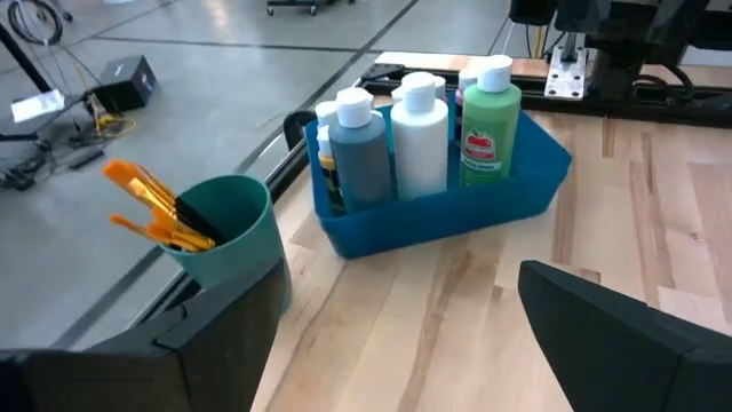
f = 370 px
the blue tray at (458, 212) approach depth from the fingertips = 24.3 centimeters
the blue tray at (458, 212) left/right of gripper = Right
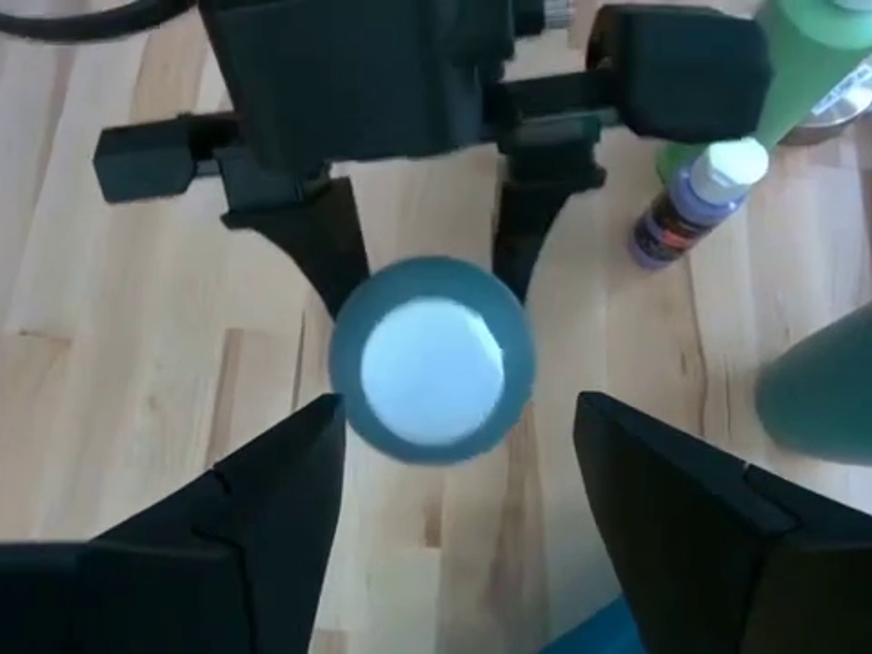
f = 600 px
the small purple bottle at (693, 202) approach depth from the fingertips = 19.1 centimeters
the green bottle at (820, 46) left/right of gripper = Right
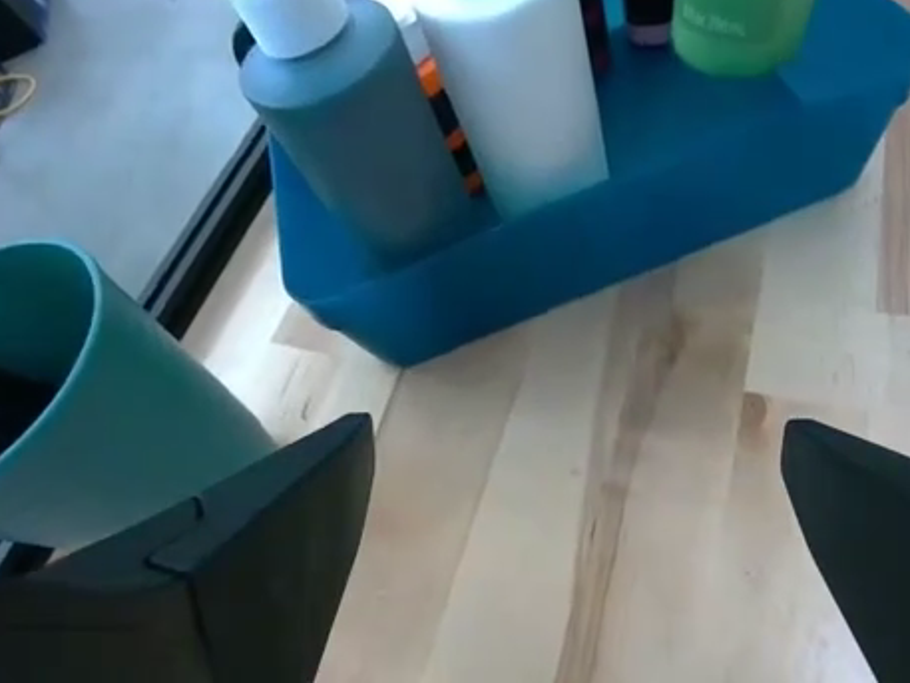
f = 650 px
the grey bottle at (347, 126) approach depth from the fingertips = 9.7 centimeters
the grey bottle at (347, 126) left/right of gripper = Left
